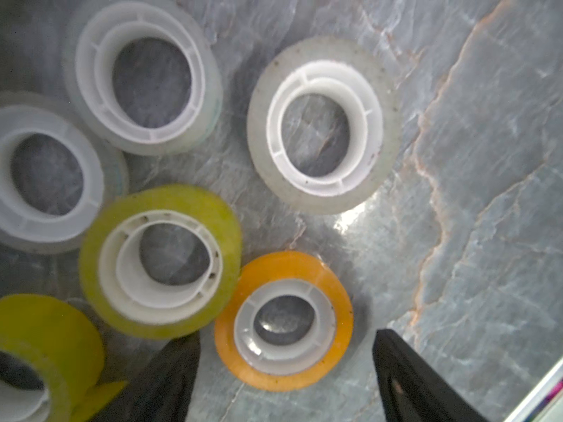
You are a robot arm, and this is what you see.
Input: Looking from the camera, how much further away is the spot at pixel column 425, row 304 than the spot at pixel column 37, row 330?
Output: ~3 cm.
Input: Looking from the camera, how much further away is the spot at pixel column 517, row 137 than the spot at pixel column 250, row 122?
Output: ~3 cm.
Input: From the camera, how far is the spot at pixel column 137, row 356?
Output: ~10 cm.
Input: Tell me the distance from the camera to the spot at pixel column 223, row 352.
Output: ~9 cm.
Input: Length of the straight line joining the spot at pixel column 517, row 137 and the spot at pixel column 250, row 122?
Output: ~11 cm.
